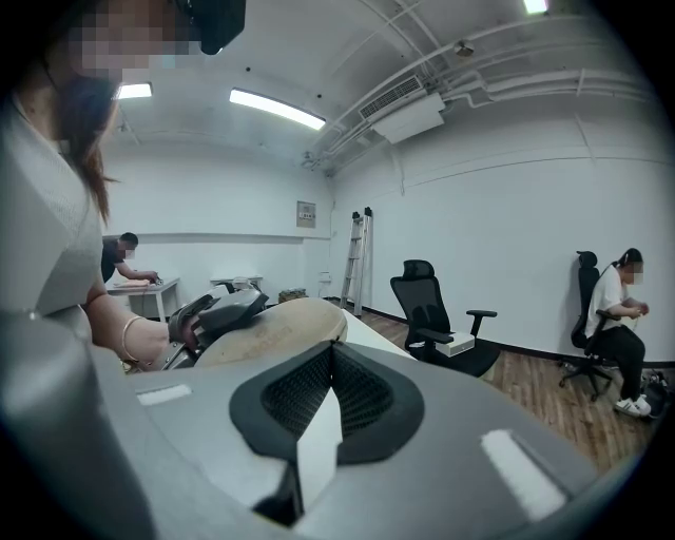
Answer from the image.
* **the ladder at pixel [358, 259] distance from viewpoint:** 2.61 m
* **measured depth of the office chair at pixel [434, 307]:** 1.13 m
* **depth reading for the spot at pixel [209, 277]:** 2.12 m
